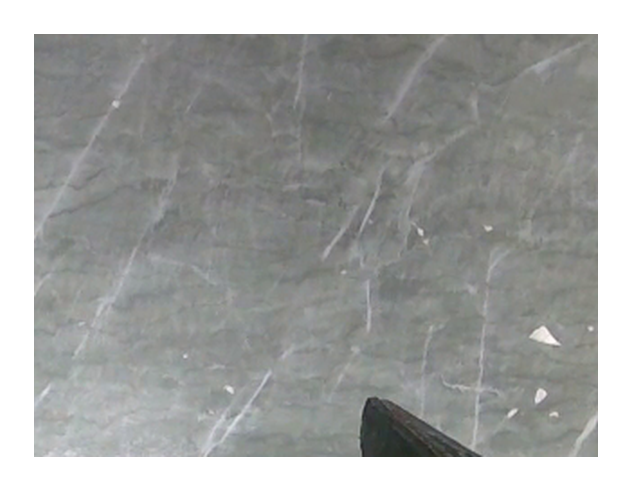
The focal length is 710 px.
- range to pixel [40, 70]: 0.261m.
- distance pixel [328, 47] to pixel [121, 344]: 0.139m.
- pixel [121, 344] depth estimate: 0.269m.
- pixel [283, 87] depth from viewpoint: 0.277m.
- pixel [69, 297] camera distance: 0.265m.
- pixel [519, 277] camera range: 0.296m.
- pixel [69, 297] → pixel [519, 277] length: 0.178m.
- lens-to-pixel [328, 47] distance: 0.279m.
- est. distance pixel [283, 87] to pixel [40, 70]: 0.092m.
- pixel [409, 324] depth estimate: 0.289m.
